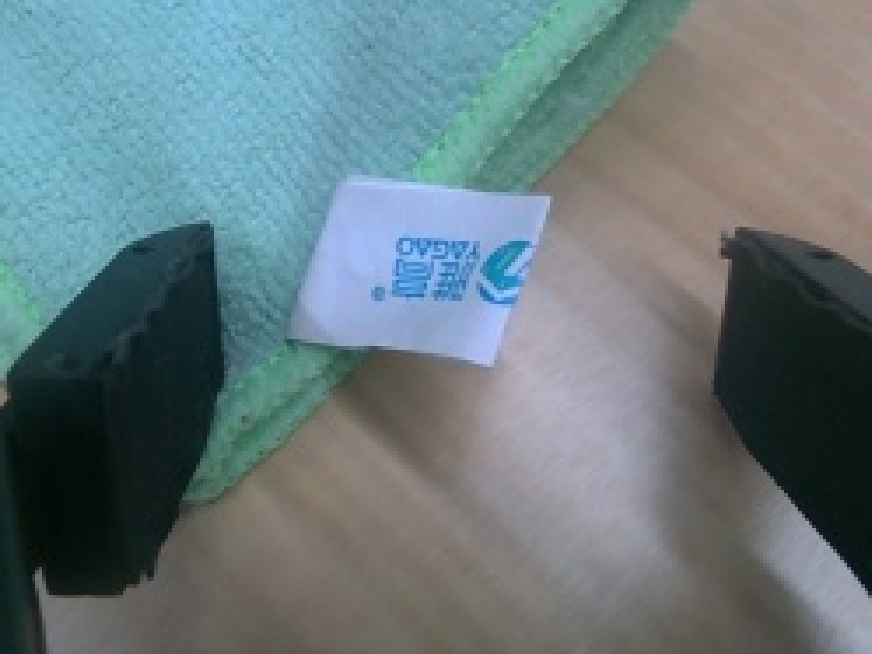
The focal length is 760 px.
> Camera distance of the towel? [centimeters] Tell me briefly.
It's about 12.2 centimetres away.
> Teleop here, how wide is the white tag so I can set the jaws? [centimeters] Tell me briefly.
Something like 2.7 centimetres.
